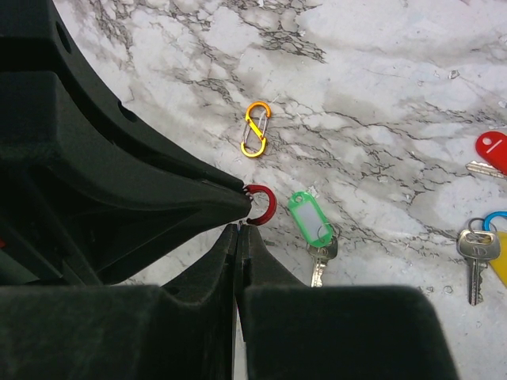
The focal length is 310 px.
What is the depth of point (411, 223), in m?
0.236
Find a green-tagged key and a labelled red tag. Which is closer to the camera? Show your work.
Green-tagged key: at (310, 219), depth ≈ 25.2 cm
Labelled red tag: at (492, 142), depth ≈ 22.8 cm
Comparison: 22.8 < 25.2
Answer: labelled red tag
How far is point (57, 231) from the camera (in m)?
0.079
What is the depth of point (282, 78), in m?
0.281
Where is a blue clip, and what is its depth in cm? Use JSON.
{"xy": [495, 214], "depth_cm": 21.8}
